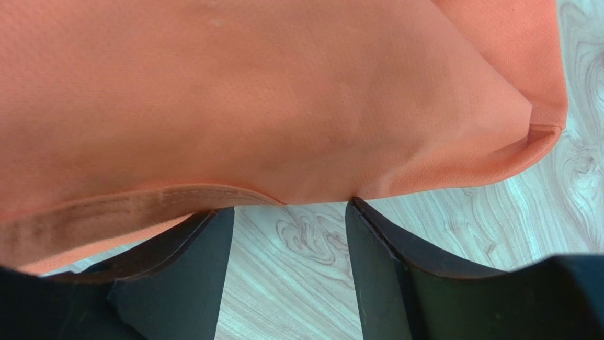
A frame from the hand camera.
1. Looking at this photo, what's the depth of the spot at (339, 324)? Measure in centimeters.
Roughly 22 cm.
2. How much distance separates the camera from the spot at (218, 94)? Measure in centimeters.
Roughly 14 cm.
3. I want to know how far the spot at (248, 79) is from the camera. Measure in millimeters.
Roughly 141 mm.
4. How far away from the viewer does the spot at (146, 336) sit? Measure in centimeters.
Roughly 6 cm.
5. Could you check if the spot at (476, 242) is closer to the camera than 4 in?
No.
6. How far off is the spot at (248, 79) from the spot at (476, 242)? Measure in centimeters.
Roughly 18 cm.
